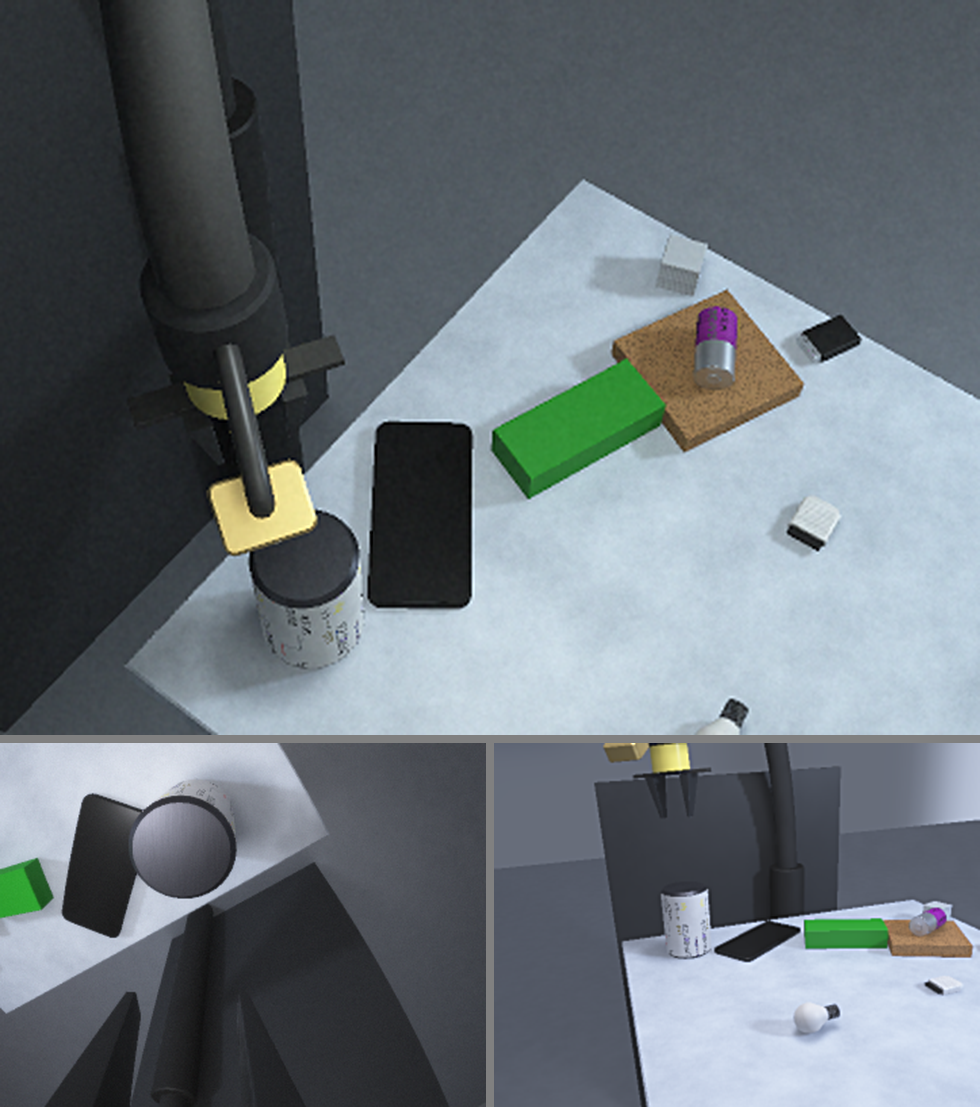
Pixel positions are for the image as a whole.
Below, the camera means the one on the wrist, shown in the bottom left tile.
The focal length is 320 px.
The fingertips would draw even with the phone after a forward move of 211 mm.
The fingertips would draw even with the box seen at (6, 892) after a forward move of 192 mm.
The phone is positioned to the gripper's left.
In the left-right direction, the box seen at (6, 892) is displaced from the claw by 228 mm left.
